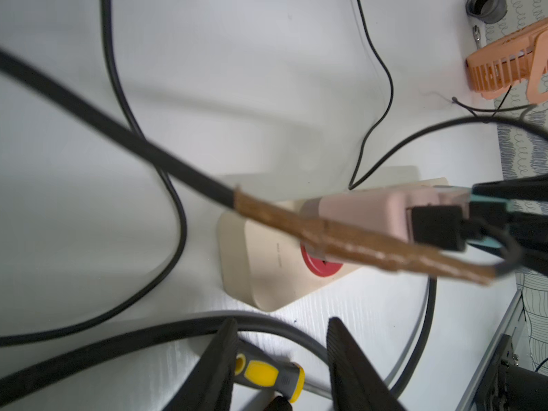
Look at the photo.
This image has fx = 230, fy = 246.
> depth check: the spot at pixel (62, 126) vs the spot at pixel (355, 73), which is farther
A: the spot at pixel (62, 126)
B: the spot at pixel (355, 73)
B: the spot at pixel (355, 73)
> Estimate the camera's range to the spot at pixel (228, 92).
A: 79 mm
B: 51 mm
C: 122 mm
C: 122 mm
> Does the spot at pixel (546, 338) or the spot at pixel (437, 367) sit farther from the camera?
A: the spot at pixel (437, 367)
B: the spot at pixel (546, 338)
B: the spot at pixel (546, 338)
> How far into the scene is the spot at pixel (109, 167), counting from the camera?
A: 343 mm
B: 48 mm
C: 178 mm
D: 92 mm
D: 92 mm
